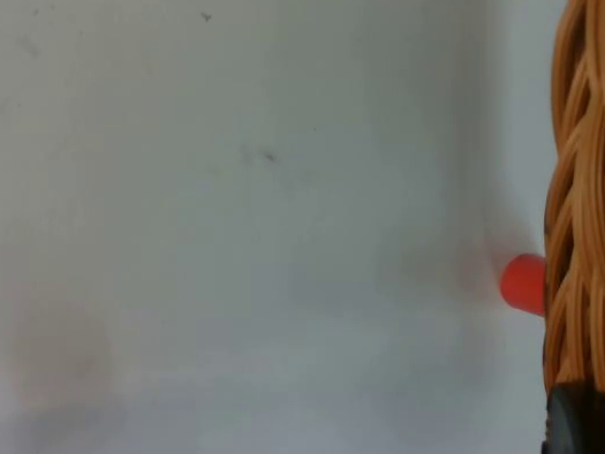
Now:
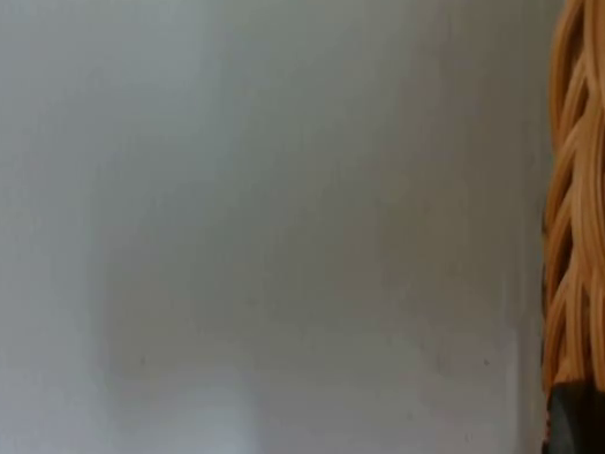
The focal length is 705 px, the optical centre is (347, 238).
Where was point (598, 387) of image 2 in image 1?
on the gripper
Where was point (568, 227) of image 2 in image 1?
on the gripper
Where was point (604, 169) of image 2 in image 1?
moved
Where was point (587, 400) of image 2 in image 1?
on the gripper
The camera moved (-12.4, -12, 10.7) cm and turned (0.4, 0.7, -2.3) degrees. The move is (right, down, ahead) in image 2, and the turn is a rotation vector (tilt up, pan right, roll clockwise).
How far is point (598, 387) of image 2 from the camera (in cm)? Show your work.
Match in image 1: it moves with the camera, so can't triangulate
Estimated depth ≈ 10.9 cm
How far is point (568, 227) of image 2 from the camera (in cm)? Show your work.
Match in image 1: it moves with the camera, so can't triangulate
Estimated depth ≈ 11.6 cm
